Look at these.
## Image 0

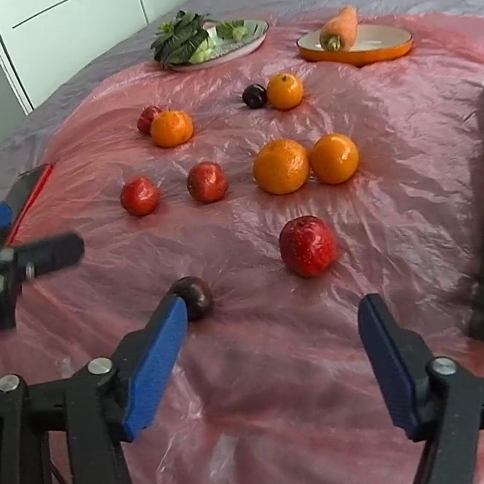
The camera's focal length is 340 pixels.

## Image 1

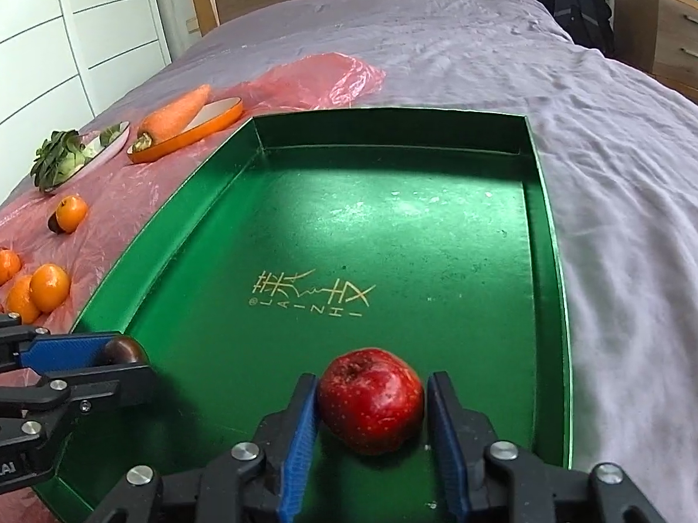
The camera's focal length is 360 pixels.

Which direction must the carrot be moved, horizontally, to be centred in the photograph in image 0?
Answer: left
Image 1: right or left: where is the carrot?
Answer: left
